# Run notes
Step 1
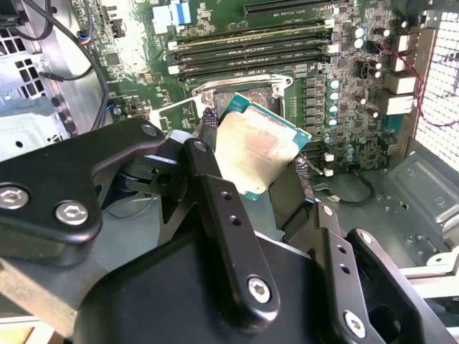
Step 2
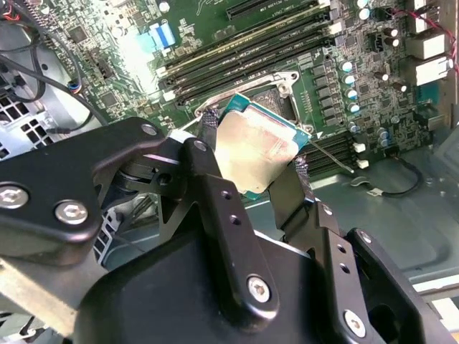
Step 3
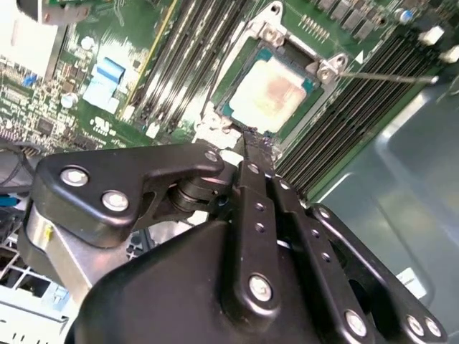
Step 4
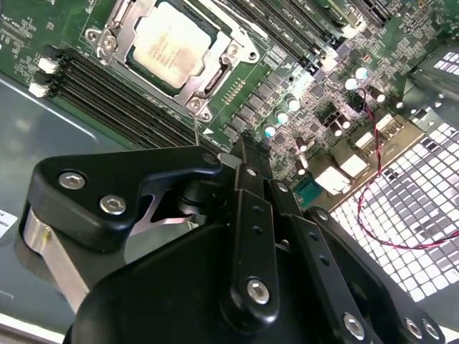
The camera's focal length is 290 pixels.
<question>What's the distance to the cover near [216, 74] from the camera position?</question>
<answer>197 mm</answer>
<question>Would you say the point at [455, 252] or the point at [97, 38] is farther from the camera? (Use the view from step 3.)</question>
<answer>the point at [97, 38]</answer>
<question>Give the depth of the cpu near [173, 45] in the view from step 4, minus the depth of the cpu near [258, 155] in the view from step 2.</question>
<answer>38 mm</answer>
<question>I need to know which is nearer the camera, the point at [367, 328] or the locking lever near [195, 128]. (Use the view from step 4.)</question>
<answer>the point at [367, 328]</answer>
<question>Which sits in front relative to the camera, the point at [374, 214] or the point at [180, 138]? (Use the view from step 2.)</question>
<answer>the point at [180, 138]</answer>
